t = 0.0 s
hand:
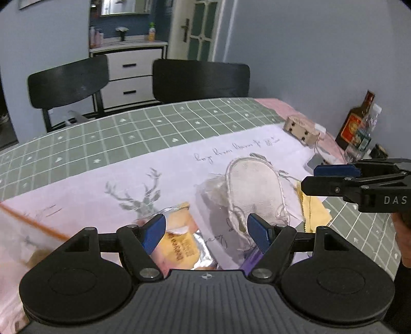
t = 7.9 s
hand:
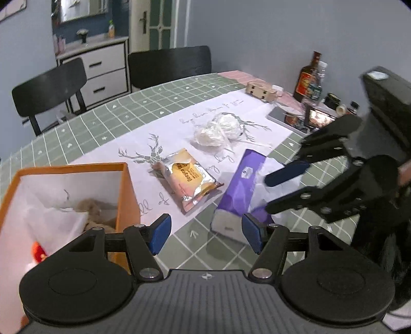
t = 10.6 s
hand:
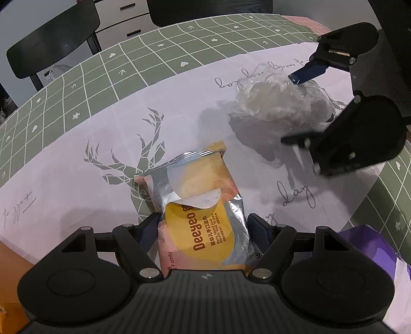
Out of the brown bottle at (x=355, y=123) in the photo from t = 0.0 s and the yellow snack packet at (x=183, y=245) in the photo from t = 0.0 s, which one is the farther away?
the brown bottle
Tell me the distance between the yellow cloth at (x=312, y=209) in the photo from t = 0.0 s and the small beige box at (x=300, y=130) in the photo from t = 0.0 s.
293 mm
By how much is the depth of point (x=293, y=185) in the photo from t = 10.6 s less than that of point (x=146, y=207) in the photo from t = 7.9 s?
142 mm
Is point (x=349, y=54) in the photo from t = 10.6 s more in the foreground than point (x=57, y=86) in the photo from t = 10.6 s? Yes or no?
yes
